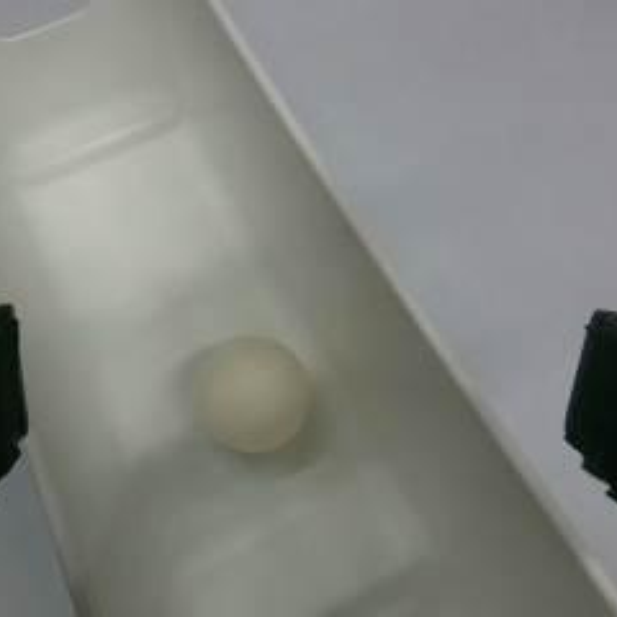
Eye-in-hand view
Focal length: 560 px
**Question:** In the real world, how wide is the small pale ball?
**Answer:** 4.0 centimeters

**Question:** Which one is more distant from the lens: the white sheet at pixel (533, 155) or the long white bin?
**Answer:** the white sheet

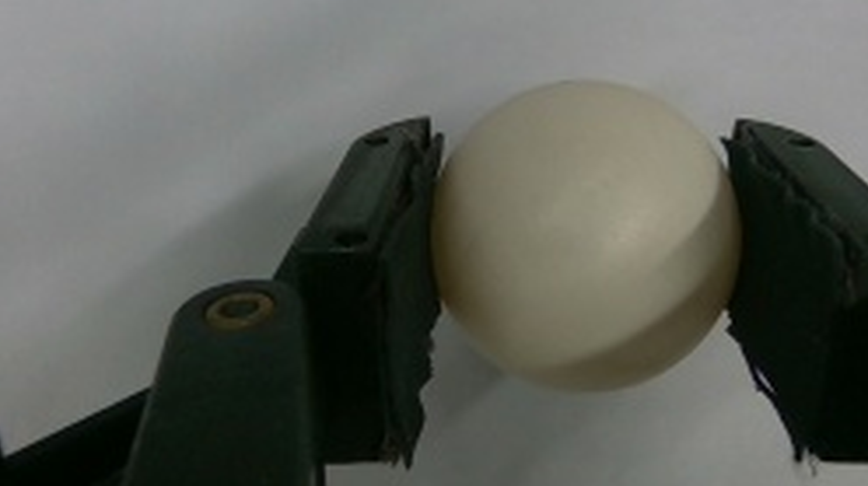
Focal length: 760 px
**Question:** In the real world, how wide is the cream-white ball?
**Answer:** 3.3 centimeters

